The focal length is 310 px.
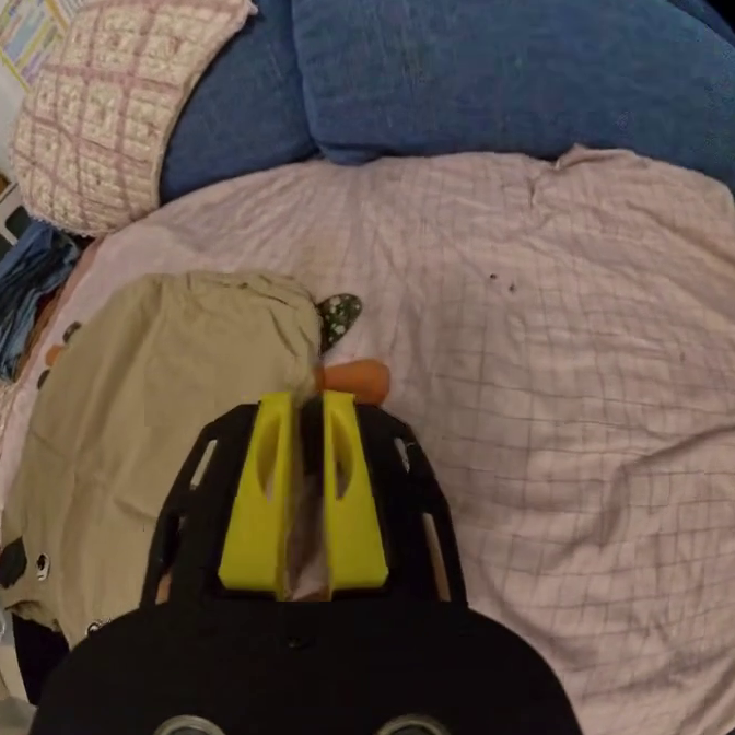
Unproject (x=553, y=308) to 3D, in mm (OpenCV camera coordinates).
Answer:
(168, -55, 252)

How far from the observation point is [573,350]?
0.229 meters

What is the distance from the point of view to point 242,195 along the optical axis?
494mm

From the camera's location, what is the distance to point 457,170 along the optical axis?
0.386 m

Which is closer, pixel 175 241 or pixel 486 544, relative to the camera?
pixel 486 544

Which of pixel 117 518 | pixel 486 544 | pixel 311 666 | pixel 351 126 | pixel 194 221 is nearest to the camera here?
pixel 311 666

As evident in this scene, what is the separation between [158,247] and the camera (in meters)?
0.495

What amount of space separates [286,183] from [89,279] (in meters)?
0.576

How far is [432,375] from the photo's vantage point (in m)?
0.244

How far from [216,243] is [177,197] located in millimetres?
304

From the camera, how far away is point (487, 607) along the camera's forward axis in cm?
15.3

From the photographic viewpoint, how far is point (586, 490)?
0.176 m

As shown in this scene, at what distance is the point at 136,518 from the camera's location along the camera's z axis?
209 mm

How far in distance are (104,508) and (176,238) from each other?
479 millimetres

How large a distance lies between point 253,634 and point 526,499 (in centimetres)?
19.9

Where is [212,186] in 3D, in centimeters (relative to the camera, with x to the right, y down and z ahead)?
(-30.8, -39.1, 53.8)

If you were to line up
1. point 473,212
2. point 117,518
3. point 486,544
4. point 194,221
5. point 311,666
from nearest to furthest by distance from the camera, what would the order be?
point 311,666 → point 486,544 → point 117,518 → point 473,212 → point 194,221

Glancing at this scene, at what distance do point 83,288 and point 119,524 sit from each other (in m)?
0.692

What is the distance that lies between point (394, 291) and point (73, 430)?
450 millimetres

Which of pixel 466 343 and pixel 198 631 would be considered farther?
pixel 466 343

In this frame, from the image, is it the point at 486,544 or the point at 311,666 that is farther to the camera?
the point at 486,544

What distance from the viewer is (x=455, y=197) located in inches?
13.99

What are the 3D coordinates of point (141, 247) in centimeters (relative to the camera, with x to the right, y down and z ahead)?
(-47.1, -27.3, 52.4)
